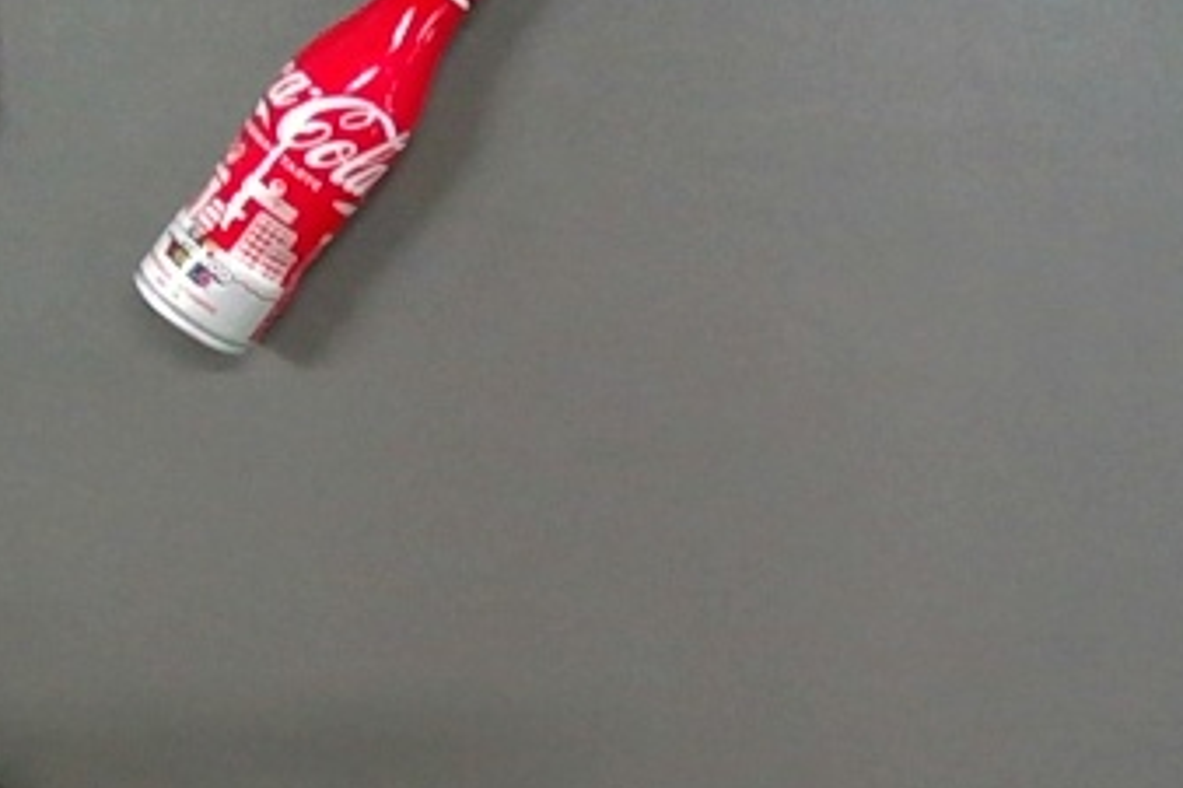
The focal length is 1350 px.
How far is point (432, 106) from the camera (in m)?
0.549
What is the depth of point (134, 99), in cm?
55.2
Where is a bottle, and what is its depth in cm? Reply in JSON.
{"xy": [323, 131], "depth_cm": 50.0}
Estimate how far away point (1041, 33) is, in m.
0.536
